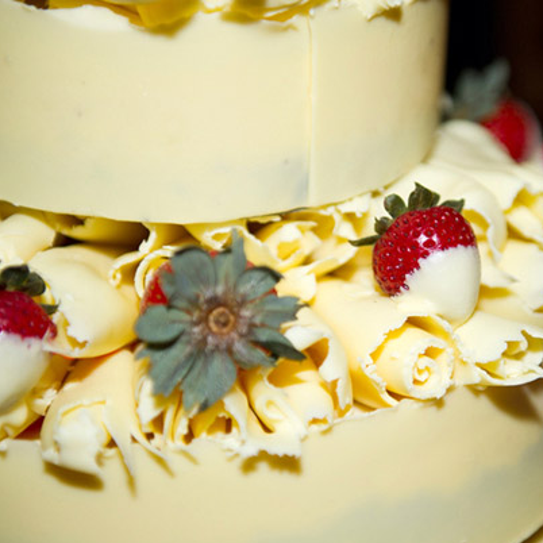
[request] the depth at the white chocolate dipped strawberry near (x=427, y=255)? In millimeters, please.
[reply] about 445 mm
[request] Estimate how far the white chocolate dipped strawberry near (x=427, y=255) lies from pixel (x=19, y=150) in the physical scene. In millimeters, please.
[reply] about 119 mm
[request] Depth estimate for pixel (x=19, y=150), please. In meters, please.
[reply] about 0.445 m
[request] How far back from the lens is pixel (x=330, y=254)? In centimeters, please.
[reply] about 47.2 cm
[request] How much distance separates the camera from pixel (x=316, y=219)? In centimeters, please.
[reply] about 46.8 cm
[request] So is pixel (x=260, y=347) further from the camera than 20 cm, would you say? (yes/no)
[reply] yes
